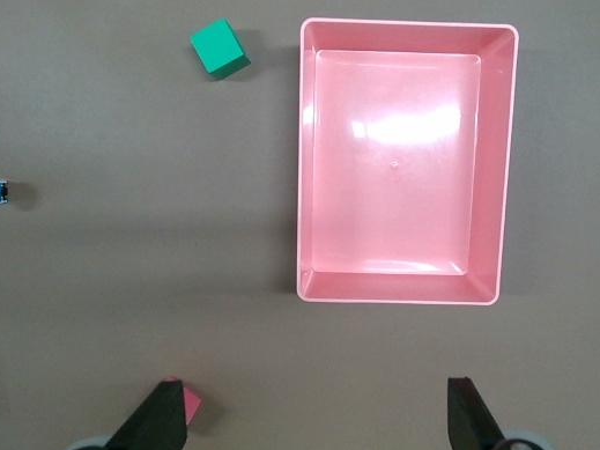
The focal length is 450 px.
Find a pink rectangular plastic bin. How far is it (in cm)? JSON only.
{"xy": [406, 102], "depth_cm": 59.6}
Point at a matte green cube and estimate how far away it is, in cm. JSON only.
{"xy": [219, 48], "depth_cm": 53.4}
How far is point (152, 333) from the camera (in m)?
0.641
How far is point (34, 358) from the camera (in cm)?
64.6
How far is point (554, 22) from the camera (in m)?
0.580
